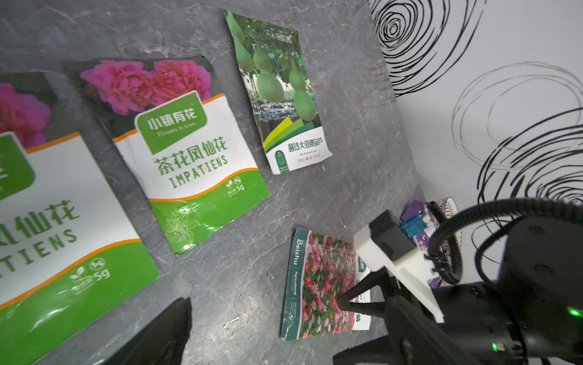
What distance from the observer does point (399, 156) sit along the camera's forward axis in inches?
19.04

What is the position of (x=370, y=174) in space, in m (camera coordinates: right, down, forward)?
(0.143, -0.013, 0.391)

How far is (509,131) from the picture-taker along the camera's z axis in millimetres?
454

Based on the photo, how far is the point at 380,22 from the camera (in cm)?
53.5

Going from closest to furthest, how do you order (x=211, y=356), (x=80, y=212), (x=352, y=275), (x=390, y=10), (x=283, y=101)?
(x=80, y=212) < (x=211, y=356) < (x=283, y=101) < (x=352, y=275) < (x=390, y=10)

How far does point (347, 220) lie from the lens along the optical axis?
32.8 centimetres

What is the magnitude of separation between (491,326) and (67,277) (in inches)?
12.37

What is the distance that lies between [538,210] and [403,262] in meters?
0.10

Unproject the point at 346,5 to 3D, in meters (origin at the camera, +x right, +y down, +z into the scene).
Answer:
(0.107, -0.323, 0.418)

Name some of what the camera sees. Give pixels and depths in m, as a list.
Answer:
- pink-flower packet [189,145]: 0.183 m

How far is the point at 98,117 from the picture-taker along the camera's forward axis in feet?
0.48

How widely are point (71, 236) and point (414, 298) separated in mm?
280

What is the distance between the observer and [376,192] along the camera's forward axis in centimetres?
39.7

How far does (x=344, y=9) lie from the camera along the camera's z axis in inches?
16.20

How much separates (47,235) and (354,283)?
0.33 metres

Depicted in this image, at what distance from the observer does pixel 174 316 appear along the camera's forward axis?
0.267ft

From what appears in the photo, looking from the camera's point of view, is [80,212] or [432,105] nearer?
[80,212]

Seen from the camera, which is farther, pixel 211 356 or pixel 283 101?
pixel 283 101
